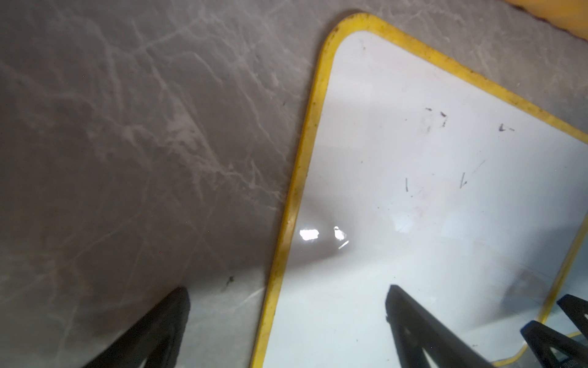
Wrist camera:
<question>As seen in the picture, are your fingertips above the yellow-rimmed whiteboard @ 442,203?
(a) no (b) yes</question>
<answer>(a) no</answer>
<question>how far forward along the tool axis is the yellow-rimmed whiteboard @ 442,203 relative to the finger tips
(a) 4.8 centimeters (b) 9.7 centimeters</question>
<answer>(a) 4.8 centimeters</answer>
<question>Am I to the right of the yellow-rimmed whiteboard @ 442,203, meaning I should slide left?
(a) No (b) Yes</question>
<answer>(a) No</answer>
